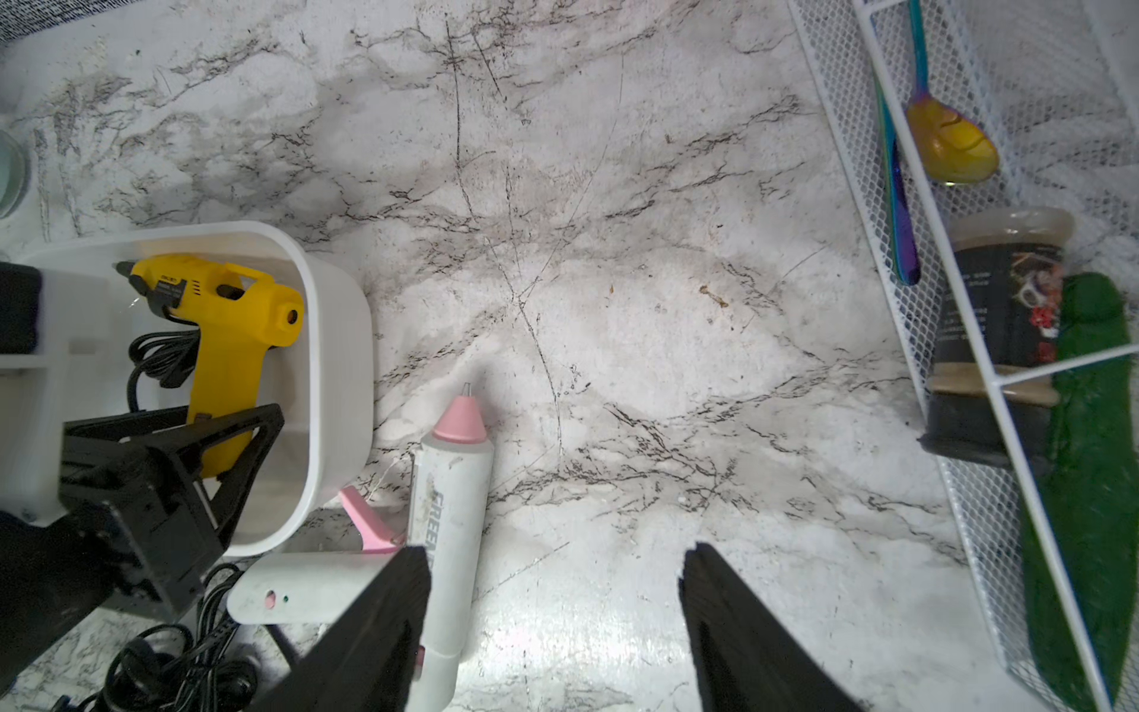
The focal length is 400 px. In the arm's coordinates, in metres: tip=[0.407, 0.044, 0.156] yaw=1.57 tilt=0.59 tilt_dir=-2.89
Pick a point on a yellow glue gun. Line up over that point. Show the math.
Yellow glue gun: at (247, 320)
Going straight down, the gripper lands at: (598, 465)
Gap right in the image ≈ -0.205 m
Gap up in the image ≈ 0.078 m
Image right, in the arm's axes = (cos(yaw), sin(yaw)) = (cos(1.57), sin(1.57)) = (0.001, 1.000)
Image up, in the arm's axes = (-sin(yaw), cos(yaw)) = (-1.000, 0.001)
Move = gap right × image right + gap up × image up = -0.205 × (0.001, 1.000) + 0.078 × (-1.000, 0.001) = (-0.078, -0.205) m
New position = tip + move = (0.407, 0.044) + (-0.078, -0.205) = (0.329, -0.161) m
Length of the move = √((-0.078)² + (-0.205)²) = 0.219 m
Already lined up (within 0.02 m)? 0.219 ≥ 0.02, so no
